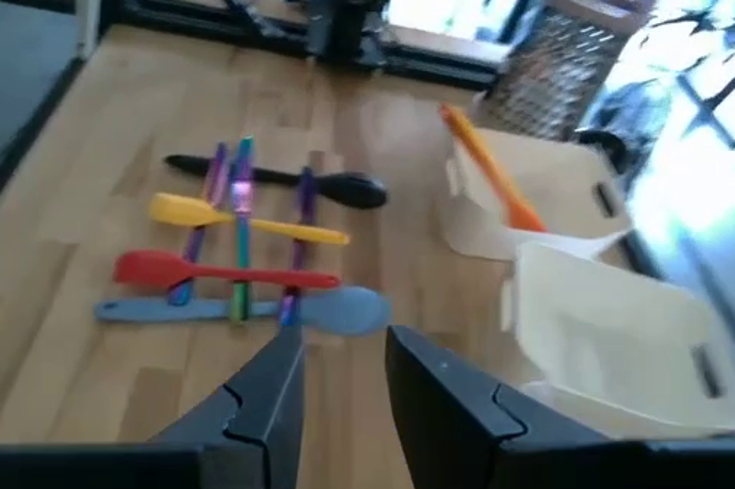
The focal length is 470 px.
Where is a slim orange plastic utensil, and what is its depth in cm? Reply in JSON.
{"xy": [525, 219], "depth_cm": 53.8}
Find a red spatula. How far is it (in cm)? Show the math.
Position in the image: (147, 267)
Edge pixels: (114, 264), (336, 287)
Size in pixels = √((336 - 114)² + (287 - 264)²) = 223 px
Physical size ≈ 20.6 cm
Distance from the camera = focal length × physical size / size in pixels = 470 × 20.6 / 223 = 43.4 cm
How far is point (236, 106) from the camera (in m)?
0.64
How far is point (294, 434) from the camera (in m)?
0.08
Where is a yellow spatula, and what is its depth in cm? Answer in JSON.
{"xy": [183, 211], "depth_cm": 47.4}
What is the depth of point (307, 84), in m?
0.70
